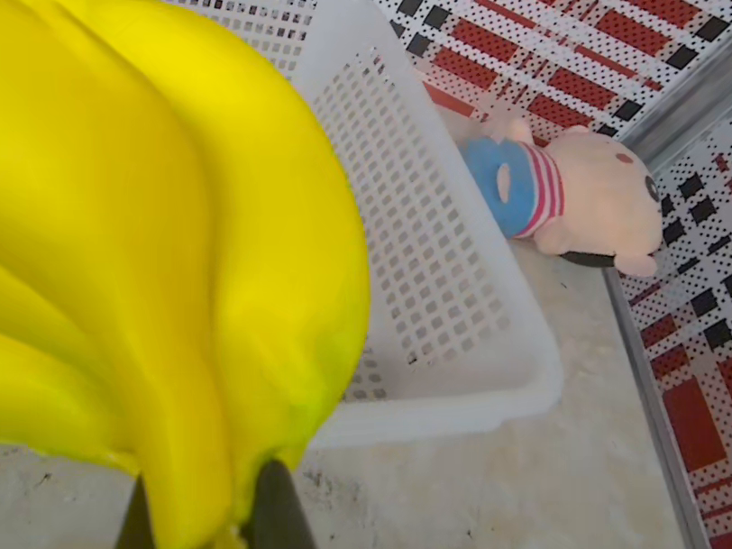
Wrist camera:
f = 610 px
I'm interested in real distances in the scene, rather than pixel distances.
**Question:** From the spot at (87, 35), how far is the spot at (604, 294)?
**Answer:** The straight-line distance between the spot at (87, 35) and the spot at (604, 294) is 0.60 metres.

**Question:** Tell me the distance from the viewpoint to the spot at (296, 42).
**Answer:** The range from the camera to the spot at (296, 42) is 0.52 metres.

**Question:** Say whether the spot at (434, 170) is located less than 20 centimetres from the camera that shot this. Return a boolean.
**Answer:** False

